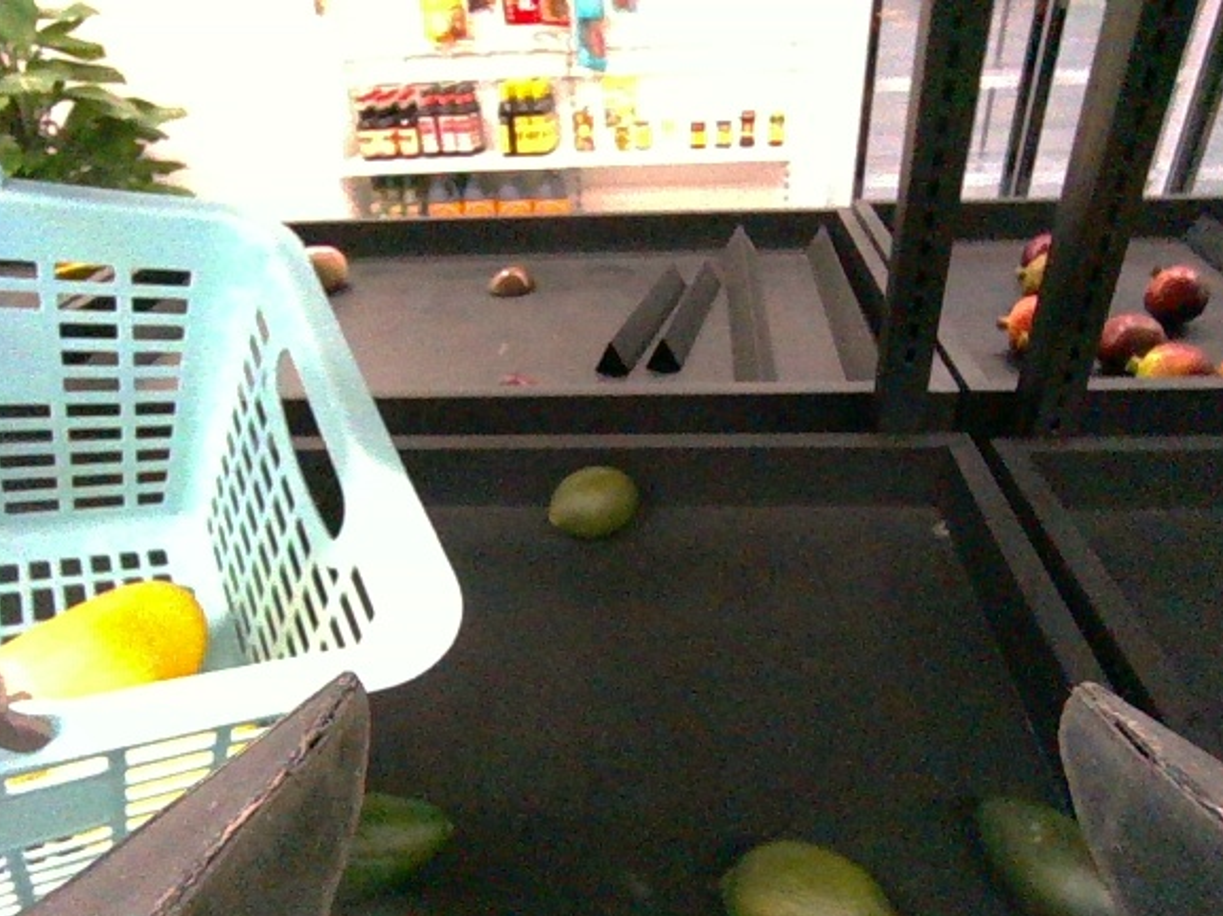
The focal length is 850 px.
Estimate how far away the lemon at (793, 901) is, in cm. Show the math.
Actual size ≈ 8.4 cm
Endpoints: (727, 912), (880, 888)
Size in the image = √((880 − 727)² + (912 − 888)²) = 155 px
Depth = focal length × actual size ÷ size in the image = 850 × 8.4 ÷ 155 = 46.1 cm
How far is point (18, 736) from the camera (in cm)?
19.2
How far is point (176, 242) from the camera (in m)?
0.38
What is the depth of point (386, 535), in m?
0.29
